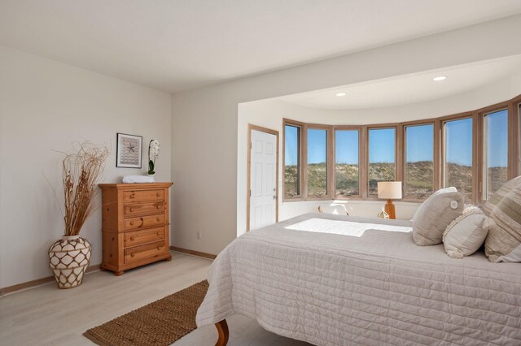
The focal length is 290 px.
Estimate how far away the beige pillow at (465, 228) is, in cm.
156.0
